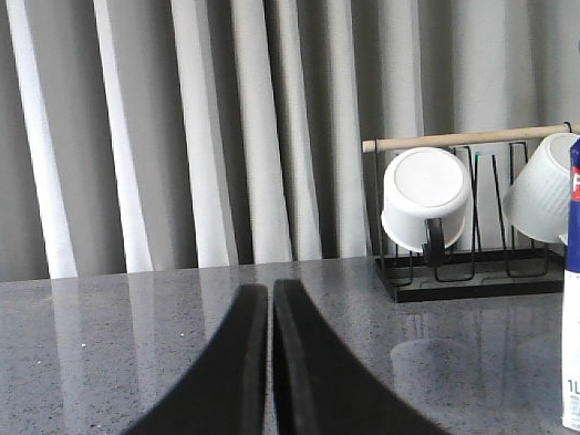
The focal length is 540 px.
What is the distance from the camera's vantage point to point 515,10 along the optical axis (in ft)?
2.425

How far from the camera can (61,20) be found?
0.748m

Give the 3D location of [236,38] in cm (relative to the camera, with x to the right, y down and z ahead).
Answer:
(-7.5, -25.1, 74.6)

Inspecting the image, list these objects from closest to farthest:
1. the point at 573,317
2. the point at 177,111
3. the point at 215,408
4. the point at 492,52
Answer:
1. the point at 215,408
2. the point at 573,317
3. the point at 492,52
4. the point at 177,111

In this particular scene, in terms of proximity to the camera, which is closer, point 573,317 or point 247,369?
point 247,369

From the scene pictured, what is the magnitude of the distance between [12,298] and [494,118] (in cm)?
69.6

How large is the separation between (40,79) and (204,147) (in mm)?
243

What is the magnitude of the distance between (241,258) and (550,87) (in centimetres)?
51.2

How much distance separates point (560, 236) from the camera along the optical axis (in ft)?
1.984

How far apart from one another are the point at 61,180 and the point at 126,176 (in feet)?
0.309

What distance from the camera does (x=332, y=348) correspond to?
8.7cm

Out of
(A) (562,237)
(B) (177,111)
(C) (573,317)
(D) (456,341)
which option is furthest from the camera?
(B) (177,111)

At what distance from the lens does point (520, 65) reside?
768mm

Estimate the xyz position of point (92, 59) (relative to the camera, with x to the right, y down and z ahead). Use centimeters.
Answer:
(-29.0, -23.2, 78.2)

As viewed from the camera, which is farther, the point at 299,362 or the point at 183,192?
the point at 183,192

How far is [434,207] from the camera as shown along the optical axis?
1.824 ft

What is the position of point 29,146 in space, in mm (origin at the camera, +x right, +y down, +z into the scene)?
(-393, -107, 811)

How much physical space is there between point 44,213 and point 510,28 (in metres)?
0.707

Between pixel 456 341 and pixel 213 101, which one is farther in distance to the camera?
pixel 213 101

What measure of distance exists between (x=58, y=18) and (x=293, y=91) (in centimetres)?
34.7

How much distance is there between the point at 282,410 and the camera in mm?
90

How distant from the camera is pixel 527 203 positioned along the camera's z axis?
1.983 ft

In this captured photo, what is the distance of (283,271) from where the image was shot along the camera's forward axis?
75.9cm
